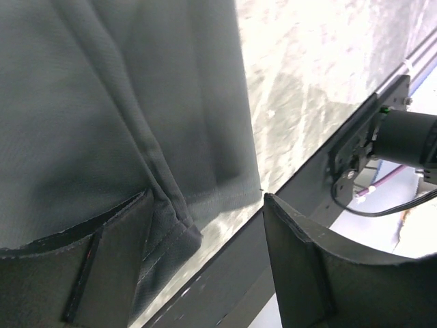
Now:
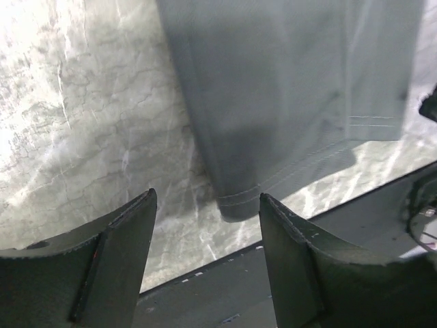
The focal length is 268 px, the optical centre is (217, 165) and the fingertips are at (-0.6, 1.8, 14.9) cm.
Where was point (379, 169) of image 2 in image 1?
[290, 146]
